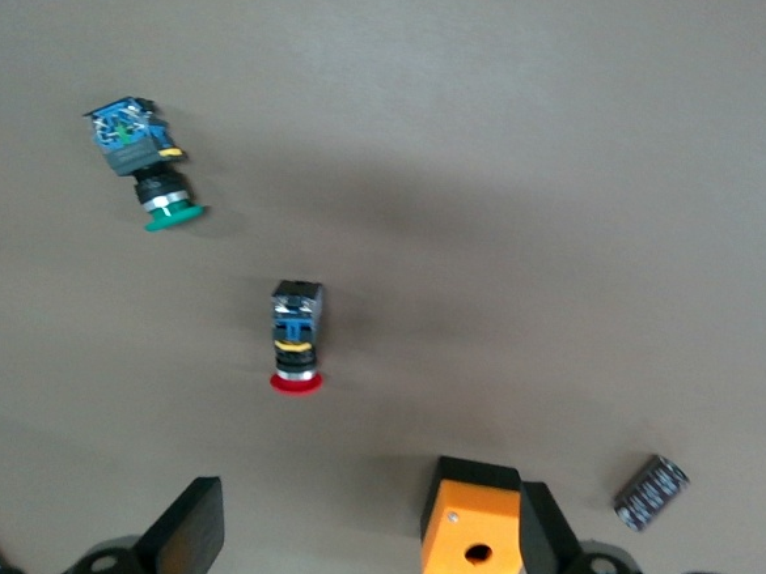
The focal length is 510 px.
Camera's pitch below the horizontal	71 deg
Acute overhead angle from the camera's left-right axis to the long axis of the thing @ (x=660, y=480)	54 deg
